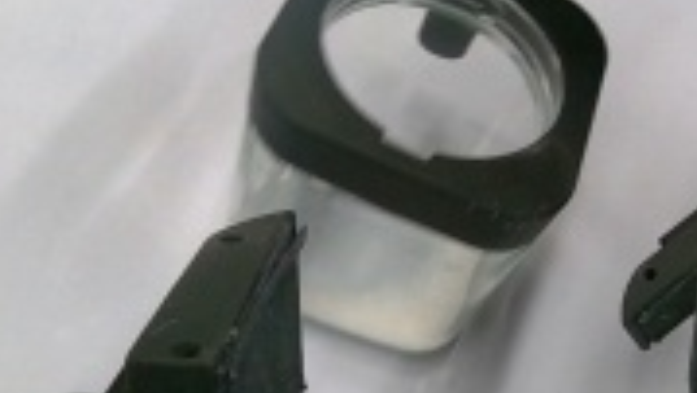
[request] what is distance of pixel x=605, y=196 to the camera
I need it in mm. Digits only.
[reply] 289
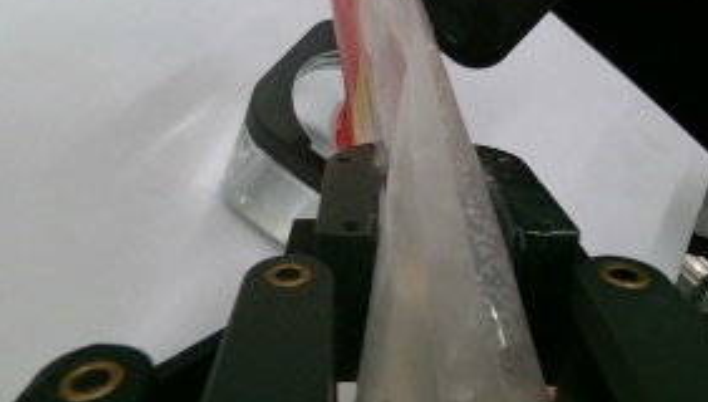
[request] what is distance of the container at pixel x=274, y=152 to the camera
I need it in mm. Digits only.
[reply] 210
